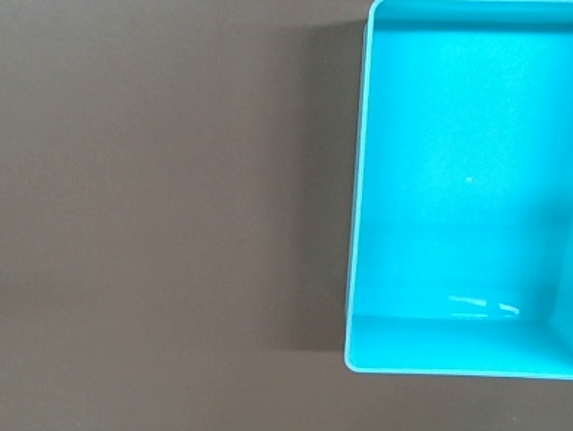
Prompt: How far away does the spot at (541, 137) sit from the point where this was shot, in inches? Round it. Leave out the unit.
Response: 22

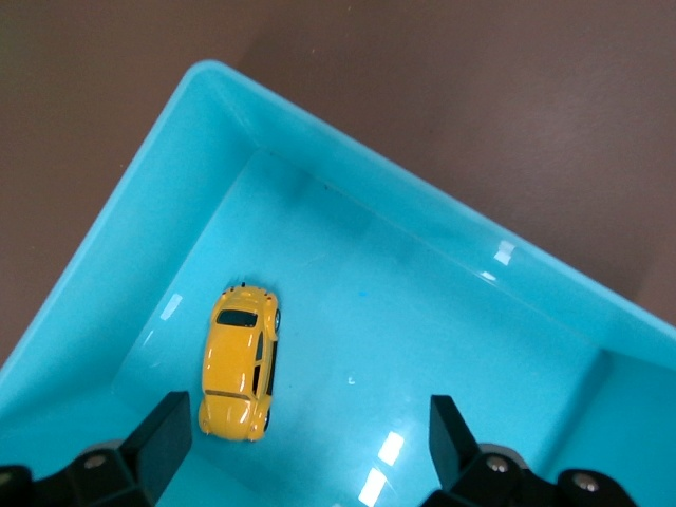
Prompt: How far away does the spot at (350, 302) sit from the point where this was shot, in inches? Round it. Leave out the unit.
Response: 12

